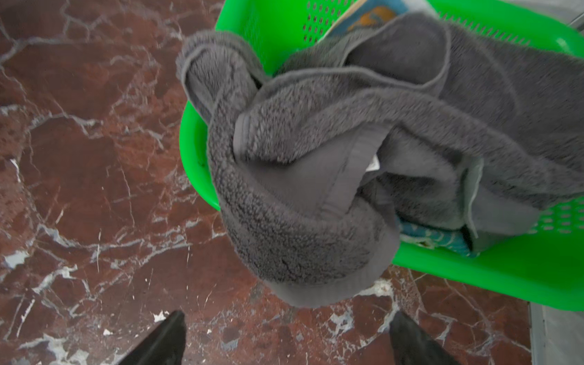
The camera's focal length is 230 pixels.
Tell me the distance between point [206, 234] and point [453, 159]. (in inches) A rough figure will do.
10 inches

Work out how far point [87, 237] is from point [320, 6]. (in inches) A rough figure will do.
14 inches

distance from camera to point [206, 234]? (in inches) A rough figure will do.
10 inches

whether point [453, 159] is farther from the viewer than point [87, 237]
no

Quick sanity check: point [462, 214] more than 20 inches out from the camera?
no

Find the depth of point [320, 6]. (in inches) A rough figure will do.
11 inches

